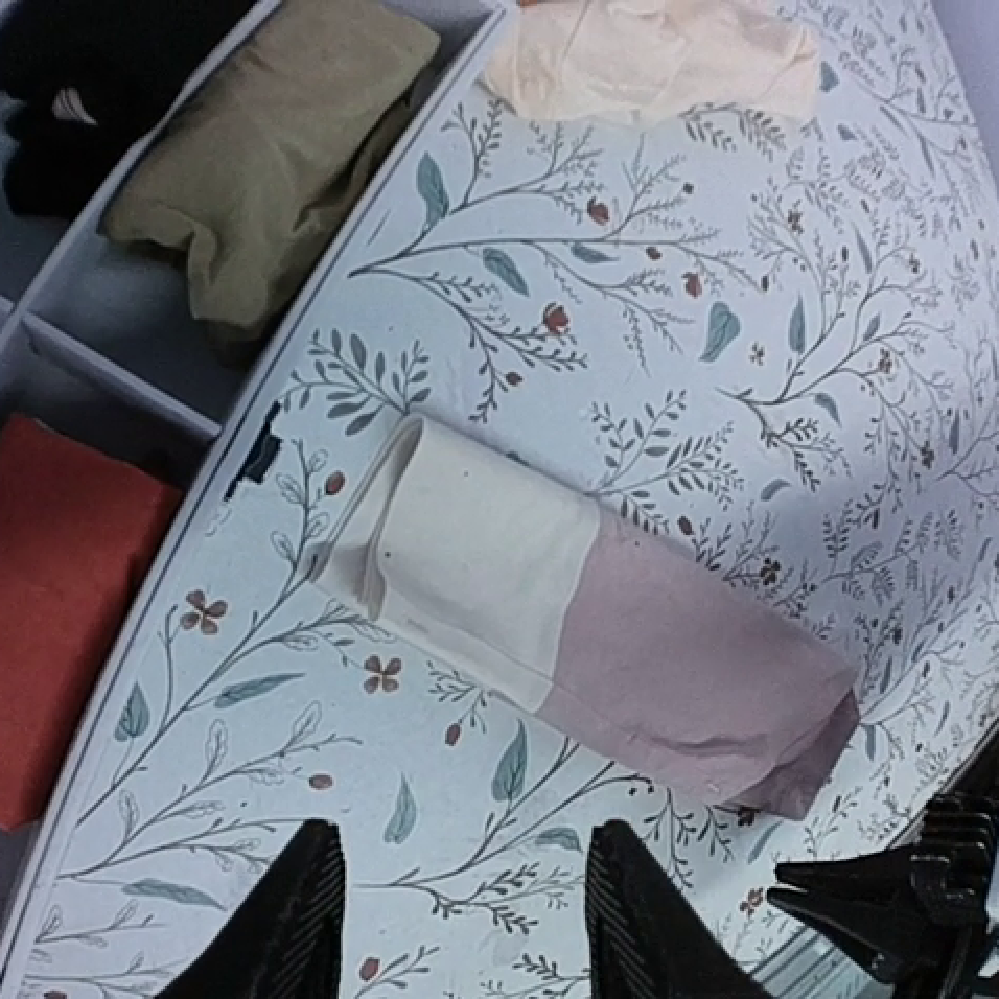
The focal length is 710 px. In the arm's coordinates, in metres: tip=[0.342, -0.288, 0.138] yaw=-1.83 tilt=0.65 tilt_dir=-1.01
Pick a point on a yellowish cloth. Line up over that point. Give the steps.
Yellowish cloth: pixel (621, 61)
Going straight down, the gripper lands at: (267, 662)
Gap right in the image ≈ 0.114 m
Gap up in the image ≈ 0.214 m
Image right, in the arm's axes = (cos(yaw), sin(yaw)) = (cos(-1.83), sin(-1.83)) = (-0.256, -0.967)
Image up, in the arm's axes = (-sin(yaw), cos(yaw)) = (0.967, -0.256)
Move = gap right × image right + gap up × image up = 0.114 × (-0.256, -0.967) + 0.214 × (0.967, -0.256) = (0.178, -0.165) m
New position = tip + move = (0.342, -0.288) + (0.178, -0.165) = (0.520, -0.453) m
Length of the move = √(0.178² + (-0.165)²) = 0.243 m
Already lined up (within 0.02 m)? 0.243 ≥ 0.02, so no
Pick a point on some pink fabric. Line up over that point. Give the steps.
Pink fabric: pixel (686, 680)
Going straight down, the gripper lands at: (267, 662)
Gap right in the image ≈ 0.170 m
Gap up in the image ≈ -0.026 m
Image right, in the arm's axes = (cos(yaw), sin(yaw)) = (cos(-1.83), sin(-1.83)) = (-0.256, -0.967)
Image up, in the arm's axes = (-sin(yaw), cos(yaw)) = (0.967, -0.256)
Move = gap right × image right + gap up × image up = 0.170 × (-0.256, -0.967) + (-0.026) × (0.967, -0.256) = (-0.069, -0.158) m
New position = tip + move = (0.342, -0.288) + (-0.069, -0.158) = (0.273, -0.446) m
Length of the move = √((-0.069)² + (-0.158)²) = 0.172 m
Already lined up (within 0.02 m)? 0.172 ≥ 0.02, so no
